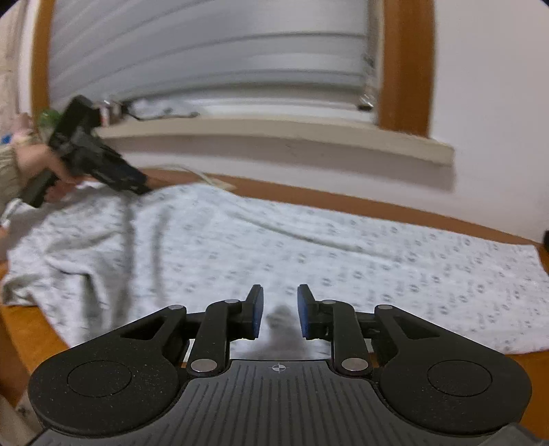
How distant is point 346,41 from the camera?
0.375m

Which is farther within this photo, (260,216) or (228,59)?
(228,59)

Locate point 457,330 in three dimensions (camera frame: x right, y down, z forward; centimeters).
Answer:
(15.2, 8.4, 16.6)

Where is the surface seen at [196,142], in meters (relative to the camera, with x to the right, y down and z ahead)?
(-0.180, -0.197, 0.532)

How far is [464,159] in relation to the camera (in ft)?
1.058

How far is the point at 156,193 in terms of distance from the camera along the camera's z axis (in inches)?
15.02

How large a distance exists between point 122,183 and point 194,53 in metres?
0.403

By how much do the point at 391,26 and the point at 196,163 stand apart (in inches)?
19.01

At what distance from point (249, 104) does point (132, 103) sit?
34.6 cm

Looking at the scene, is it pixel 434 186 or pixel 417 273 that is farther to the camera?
pixel 434 186

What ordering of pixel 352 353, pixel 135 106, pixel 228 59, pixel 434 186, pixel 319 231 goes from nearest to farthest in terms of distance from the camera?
pixel 352 353 → pixel 319 231 → pixel 434 186 → pixel 228 59 → pixel 135 106

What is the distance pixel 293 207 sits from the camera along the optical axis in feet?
1.228

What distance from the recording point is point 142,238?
10.69 inches

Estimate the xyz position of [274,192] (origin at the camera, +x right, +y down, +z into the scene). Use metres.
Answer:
(-0.005, -0.064, 0.433)

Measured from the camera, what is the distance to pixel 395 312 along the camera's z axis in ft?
0.277

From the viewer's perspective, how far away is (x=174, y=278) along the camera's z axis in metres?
0.228

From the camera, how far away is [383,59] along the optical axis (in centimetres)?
30.6

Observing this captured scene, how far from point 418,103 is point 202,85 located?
0.477m

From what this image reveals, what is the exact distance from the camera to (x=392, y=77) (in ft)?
1.017

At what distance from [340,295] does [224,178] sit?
36.4 centimetres

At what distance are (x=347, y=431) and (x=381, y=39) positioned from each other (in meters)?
0.456

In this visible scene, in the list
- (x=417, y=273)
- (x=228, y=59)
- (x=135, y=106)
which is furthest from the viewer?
(x=135, y=106)
